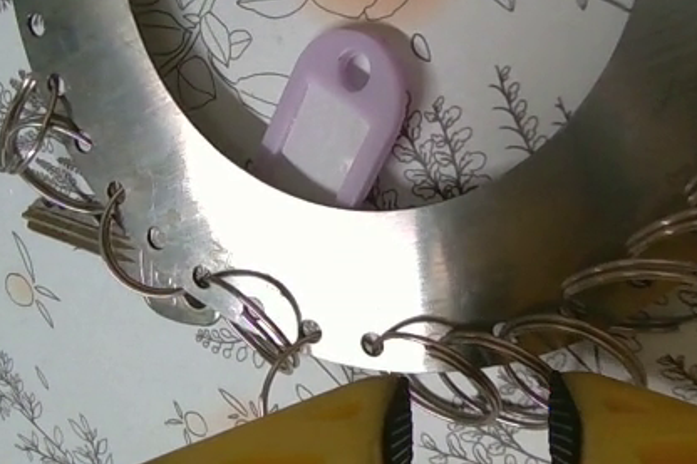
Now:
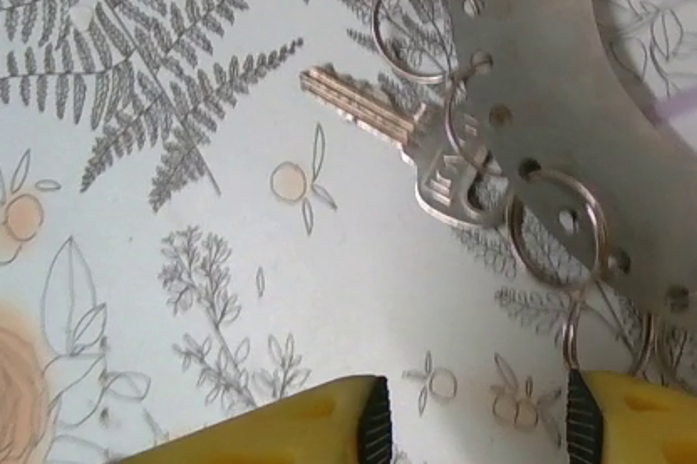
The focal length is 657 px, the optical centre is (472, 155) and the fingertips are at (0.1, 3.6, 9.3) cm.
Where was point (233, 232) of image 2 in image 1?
[5, 343]
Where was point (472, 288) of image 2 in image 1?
[178, 339]
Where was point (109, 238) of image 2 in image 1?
out of view
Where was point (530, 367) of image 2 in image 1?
[246, 391]
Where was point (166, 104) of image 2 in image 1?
out of view
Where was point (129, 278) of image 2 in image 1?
out of view
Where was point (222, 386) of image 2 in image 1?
out of view
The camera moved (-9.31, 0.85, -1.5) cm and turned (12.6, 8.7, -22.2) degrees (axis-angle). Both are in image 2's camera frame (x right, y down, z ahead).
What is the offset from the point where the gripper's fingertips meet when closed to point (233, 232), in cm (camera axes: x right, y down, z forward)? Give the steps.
In image 1: (5, 343)
Lens distortion: small
Corrected for the turn = (5, 343) rotated by (-12.6, -8.7, 22.2) degrees = (-280, 286)
Disparity in x = -280 - 233 = -513 px
Pixels from centre = -280 - 472 = -752 px
Depth = (focal length * move right - pixels from centre * move ahead) / disparity = (657 * (-9.31) - (-752) * (-1.5)) / (-513) = (-6116.67 - 1128) / (-513) = -7244.67 / (-513) = 14.1 cm
Right of the camera = (x - centre x) * depth / focal length = (233 - 472) * 14.1 / 657 = -5.1 cm
Down from the camera = (y - centre y) * depth / focal length = (232 - 155) * 14.1 / 657 = 1.7 cm
Offset = (right, down, depth) - fingertips = (-5.1, 1.7, 14.1) - (0.1, 3.6, 9.3) = (-5.2, -1.9, 4.8) cm
Between the fingers? no
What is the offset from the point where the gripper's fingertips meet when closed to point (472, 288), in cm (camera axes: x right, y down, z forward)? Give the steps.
In image 1: (178, 339)
Lens distortion: small
Corrected for the turn = (178, 339) rotated by (-12.6, -8.7, 22.2) degrees = (-67, 357)
Disparity in x = -67 - 472 = -539 px
Pixels from centre = -67 - 472 = -539 px
Depth = (focal length * move right - pixels from centre * move ahead) / disparity = (657 * (-9.31) - (-539) * (-1.5)) / (-539) = (-6116.67 - 808.5) / (-539) = -6925.17 / (-539) = 12.8 cm
Right of the camera = (x - centre x) * depth / focal length = (472 - 472) * 12.8 / 657 = 0.0 cm
Down from the camera = (y - centre y) * depth / focal length = (288 - 155) * 12.8 / 657 = 2.6 cm
Offset = (right, down, depth) - fingertips = (0.0, 2.6, 12.8) - (0.1, 3.6, 9.3) = (-0.1, -1.0, 3.5) cm
Between the fingers? no
